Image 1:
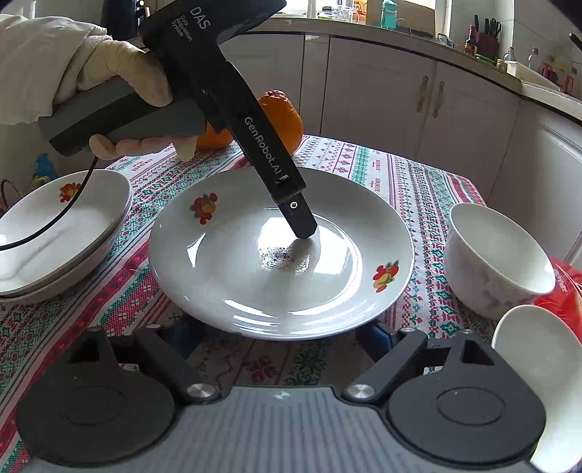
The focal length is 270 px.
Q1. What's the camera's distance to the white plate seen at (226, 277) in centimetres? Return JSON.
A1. {"answer_cm": 16.7}

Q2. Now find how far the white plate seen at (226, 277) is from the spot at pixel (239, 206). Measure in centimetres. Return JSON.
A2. {"answer_cm": 6.8}

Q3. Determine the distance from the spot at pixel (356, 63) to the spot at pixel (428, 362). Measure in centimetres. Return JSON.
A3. {"answer_cm": 98.0}

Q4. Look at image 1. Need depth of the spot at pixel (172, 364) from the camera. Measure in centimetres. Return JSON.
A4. {"answer_cm": 6.7}

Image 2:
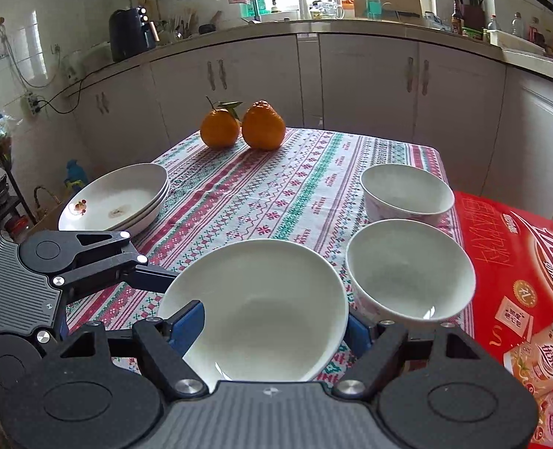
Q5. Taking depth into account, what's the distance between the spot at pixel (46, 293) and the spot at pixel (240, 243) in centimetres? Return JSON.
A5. {"answer_cm": 12.6}

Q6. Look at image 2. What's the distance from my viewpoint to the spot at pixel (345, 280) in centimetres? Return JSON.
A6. {"answer_cm": 25.5}

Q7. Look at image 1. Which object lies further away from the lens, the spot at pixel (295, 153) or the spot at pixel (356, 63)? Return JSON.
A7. {"answer": "spot at pixel (356, 63)"}

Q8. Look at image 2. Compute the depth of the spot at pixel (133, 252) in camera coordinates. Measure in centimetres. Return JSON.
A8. {"answer_cm": 17.8}

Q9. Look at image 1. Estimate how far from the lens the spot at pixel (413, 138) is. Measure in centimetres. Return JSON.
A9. {"answer_cm": 86.5}

